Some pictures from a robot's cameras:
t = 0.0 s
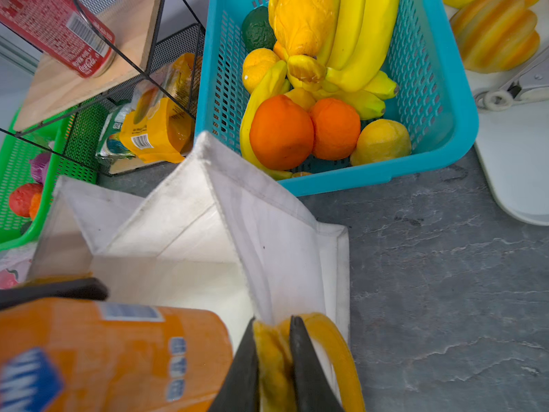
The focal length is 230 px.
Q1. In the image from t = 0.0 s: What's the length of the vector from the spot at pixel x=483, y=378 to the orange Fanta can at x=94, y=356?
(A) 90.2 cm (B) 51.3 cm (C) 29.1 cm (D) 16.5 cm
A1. (C) 29.1 cm

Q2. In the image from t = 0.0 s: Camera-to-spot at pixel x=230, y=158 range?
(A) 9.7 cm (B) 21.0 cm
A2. (A) 9.7 cm

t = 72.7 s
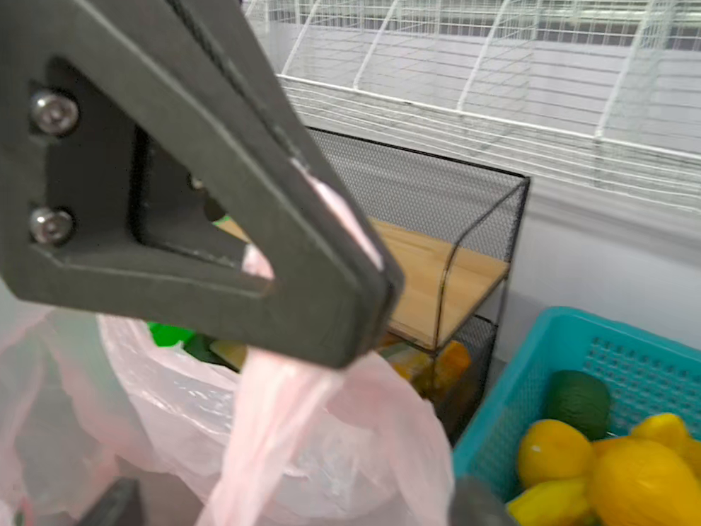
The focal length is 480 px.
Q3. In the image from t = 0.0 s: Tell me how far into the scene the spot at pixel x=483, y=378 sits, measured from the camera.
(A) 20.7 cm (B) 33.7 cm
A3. (A) 20.7 cm

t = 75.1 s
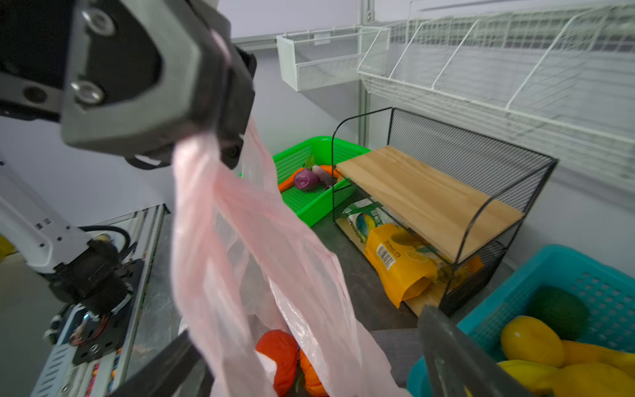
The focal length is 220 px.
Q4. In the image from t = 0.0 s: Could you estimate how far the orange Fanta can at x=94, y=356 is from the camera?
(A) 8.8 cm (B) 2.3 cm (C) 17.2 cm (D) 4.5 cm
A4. (A) 8.8 cm

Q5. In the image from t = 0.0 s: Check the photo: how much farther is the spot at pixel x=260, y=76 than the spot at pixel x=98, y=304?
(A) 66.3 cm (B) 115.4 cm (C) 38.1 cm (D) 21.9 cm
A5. (D) 21.9 cm

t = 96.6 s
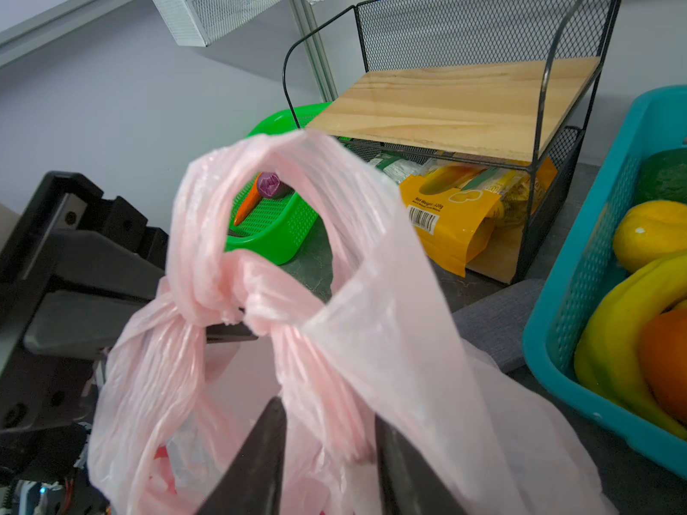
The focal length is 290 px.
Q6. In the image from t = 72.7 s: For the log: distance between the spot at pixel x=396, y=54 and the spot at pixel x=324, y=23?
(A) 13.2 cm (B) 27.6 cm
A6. (A) 13.2 cm

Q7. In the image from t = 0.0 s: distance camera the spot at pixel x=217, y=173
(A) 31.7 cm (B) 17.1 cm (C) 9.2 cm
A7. (C) 9.2 cm

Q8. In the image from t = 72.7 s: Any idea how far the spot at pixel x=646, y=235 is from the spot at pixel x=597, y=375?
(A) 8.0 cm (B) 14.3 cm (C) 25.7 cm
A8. (B) 14.3 cm

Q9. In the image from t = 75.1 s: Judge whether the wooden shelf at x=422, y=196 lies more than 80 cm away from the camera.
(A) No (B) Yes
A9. (A) No

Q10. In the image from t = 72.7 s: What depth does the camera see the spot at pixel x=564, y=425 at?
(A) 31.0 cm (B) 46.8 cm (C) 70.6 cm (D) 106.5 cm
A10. (B) 46.8 cm

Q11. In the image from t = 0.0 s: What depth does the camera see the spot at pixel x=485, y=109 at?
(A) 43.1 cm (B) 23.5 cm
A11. (B) 23.5 cm

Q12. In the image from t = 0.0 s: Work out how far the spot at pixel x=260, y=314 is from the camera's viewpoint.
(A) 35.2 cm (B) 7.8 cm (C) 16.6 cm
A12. (B) 7.8 cm

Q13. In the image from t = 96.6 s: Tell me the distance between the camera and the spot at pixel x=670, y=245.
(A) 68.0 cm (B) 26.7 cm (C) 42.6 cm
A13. (B) 26.7 cm

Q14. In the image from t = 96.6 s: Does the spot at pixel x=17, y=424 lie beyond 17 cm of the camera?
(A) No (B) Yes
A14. (A) No

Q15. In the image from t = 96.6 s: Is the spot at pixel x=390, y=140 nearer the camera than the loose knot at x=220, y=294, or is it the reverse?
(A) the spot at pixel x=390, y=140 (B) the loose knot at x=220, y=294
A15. (B) the loose knot at x=220, y=294

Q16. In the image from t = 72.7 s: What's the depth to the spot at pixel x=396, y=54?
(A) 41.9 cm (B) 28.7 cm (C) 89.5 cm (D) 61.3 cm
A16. (D) 61.3 cm

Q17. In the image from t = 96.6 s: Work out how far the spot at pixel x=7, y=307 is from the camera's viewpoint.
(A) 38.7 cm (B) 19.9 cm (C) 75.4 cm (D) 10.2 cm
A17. (D) 10.2 cm

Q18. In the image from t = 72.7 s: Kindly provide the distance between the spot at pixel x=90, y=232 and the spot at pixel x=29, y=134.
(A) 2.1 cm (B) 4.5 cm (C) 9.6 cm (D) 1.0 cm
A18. (A) 2.1 cm

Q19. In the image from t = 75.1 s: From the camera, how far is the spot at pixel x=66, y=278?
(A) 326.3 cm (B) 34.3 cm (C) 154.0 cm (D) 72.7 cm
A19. (B) 34.3 cm

